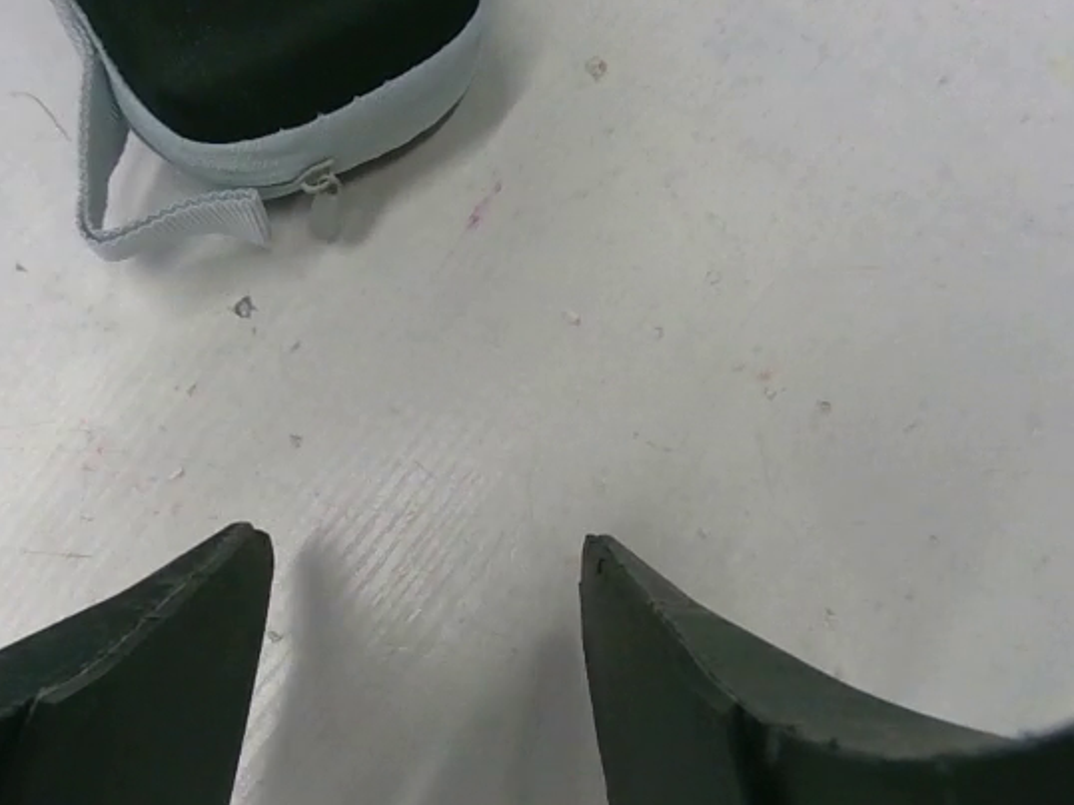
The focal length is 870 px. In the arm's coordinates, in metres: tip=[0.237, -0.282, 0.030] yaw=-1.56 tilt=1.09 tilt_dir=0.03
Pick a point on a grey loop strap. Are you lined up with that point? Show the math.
Grey loop strap: pixel (228, 210)
Where the gripper would land if it went straight down: (430, 560)
Error right in the image ~ -0.040 m
Error up in the image ~ 0.069 m
Image right, in the arm's axes = (cos(yaw), sin(yaw)) = (cos(-1.56), sin(-1.56)) = (0.011, -1.000)
Image up, in the arm's axes = (-sin(yaw), cos(yaw)) = (1.000, 0.011)
Move = error right * image right + error up * image up = -0.040 * (0.011, -1.000) + 0.069 * (1.000, 0.011) = (0.069, 0.041) m
Target = tip + move = (0.237, -0.282) + (0.069, 0.041) = (0.306, -0.241) m
Distance to move = sqrt(0.069**2 + 0.041**2) = 0.080 m
Lined up (within 0.02 m)? 0.080 >= 0.02, so no
